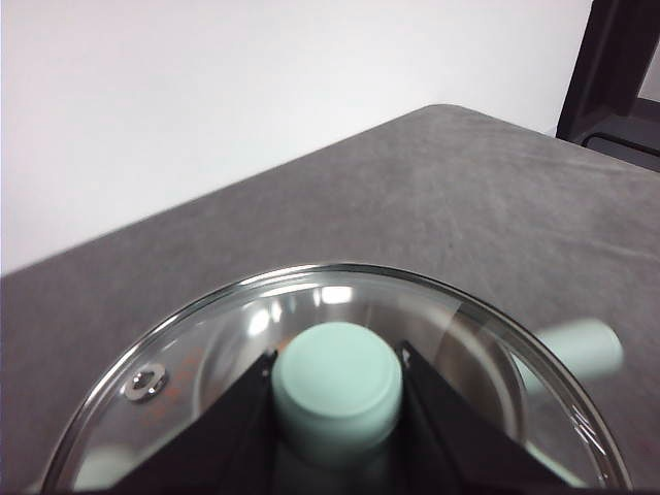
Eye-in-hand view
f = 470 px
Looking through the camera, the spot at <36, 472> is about 12.8 inches away.
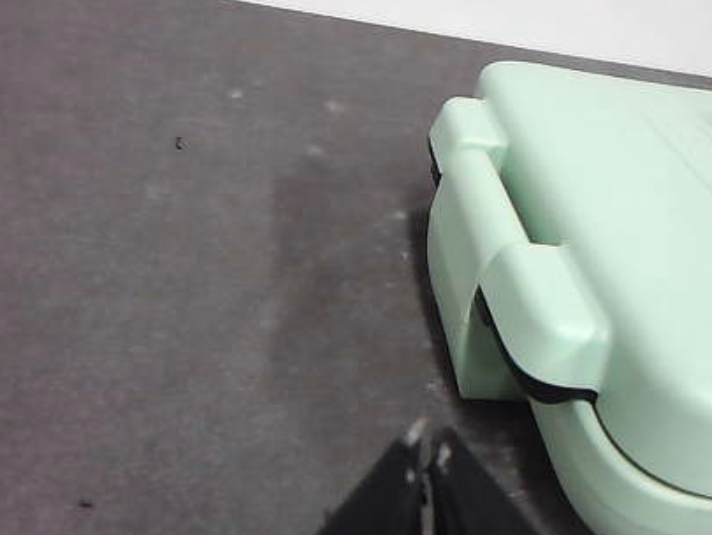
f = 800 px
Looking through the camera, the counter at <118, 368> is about 11.7 inches away.
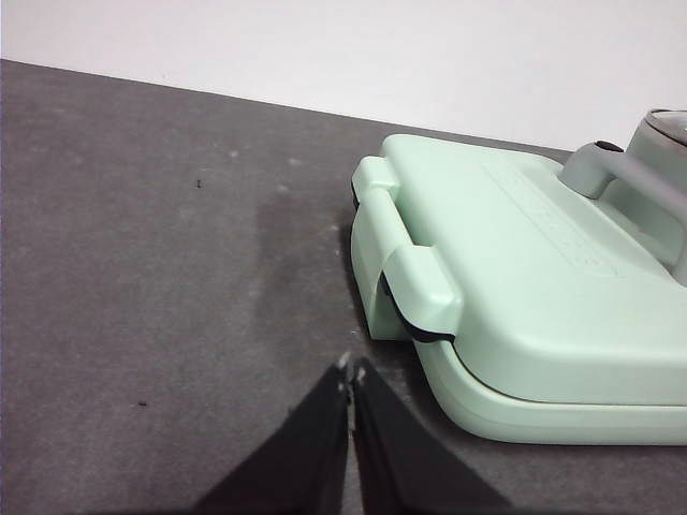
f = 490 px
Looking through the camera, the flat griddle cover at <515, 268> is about 9.9 inches away.
